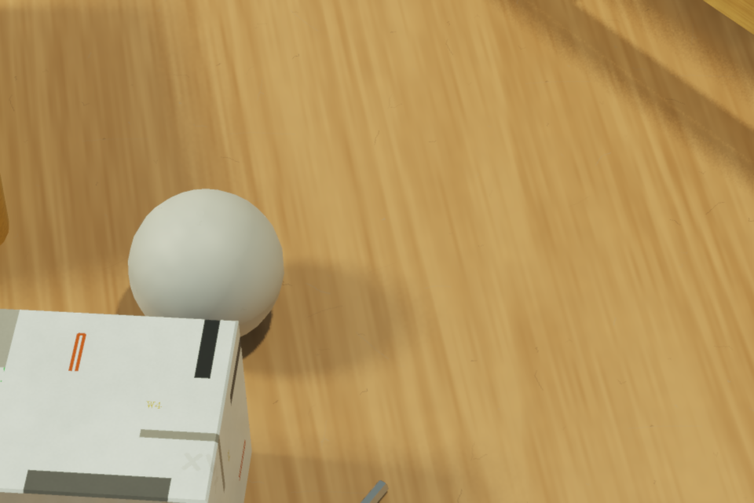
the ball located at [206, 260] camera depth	30.9 inches
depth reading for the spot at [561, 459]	30.9 inches
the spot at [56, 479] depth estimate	27.6 inches
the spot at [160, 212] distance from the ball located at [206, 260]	1.1 inches
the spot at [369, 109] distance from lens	35.4 inches
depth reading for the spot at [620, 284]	33.0 inches
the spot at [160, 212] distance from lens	31.5 inches
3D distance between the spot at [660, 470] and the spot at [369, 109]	7.8 inches
